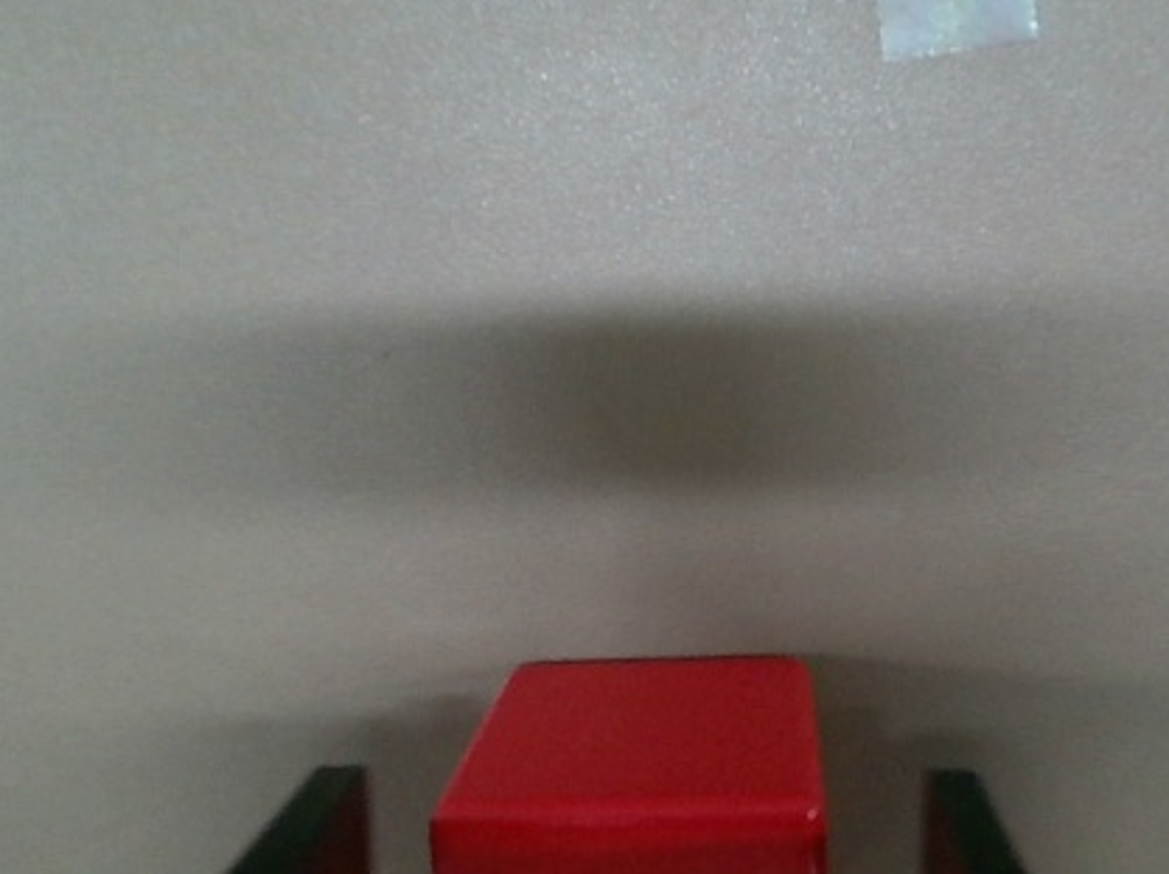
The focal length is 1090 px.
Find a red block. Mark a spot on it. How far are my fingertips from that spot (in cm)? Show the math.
Where the fingertips would meet: pixel (647, 806), depth ~ 16.4 cm
Red block: pixel (629, 824), depth ~ 13.5 cm
Forward = object depth - fingertip depth = 13.5 - 16.4 = -2.9 cm
Right of the fingertips ~ 0.0 cm
Down from the fingertips ~ -0.9 cm
Straight-line distance = sqrt(forward**2 + right**2 + down**2) = sqrt((-2.9)**2 + 0.0**2 + (-0.9)**2) = 3.0 cm
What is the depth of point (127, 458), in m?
0.175
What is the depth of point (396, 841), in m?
0.185
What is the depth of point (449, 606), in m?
0.179
